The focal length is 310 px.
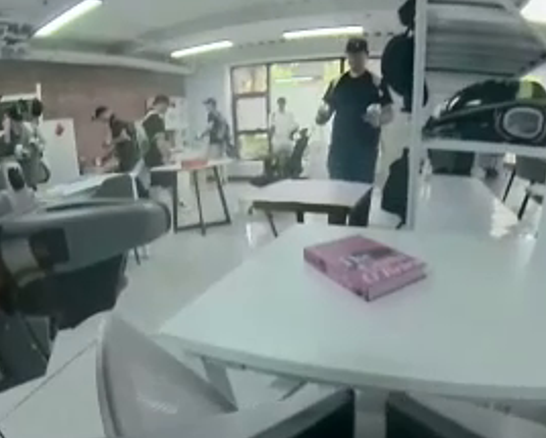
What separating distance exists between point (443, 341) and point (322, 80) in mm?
4817

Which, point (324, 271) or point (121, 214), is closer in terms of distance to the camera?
point (121, 214)

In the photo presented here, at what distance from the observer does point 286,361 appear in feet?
1.379

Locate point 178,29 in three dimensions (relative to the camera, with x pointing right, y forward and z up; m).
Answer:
(-1.601, 4.573, 2.885)

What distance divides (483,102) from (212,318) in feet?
3.522

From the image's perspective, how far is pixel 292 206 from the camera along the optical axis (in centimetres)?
177.5

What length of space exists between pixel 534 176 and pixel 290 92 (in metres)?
4.113

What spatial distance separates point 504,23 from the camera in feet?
2.352

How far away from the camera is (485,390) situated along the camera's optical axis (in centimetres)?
29.1

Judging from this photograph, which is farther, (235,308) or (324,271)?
(324,271)

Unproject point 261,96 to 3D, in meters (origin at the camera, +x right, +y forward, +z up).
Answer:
(-0.245, 5.034, 1.995)

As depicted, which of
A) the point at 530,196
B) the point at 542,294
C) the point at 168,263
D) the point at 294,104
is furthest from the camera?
the point at 294,104

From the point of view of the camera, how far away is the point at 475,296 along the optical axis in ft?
1.577

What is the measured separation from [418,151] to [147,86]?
19.782 feet

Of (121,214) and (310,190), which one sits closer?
(121,214)

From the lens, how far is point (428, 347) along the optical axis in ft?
1.262

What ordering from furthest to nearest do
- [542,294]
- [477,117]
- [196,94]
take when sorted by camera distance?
1. [196,94]
2. [477,117]
3. [542,294]

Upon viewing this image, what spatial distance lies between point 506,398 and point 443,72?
5.914ft

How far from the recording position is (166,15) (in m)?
4.146

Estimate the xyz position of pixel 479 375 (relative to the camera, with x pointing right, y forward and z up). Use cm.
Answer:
(25.9, 30.9, -21.1)

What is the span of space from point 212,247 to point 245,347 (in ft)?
8.604

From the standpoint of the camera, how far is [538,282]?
479mm

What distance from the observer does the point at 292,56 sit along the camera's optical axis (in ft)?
15.399
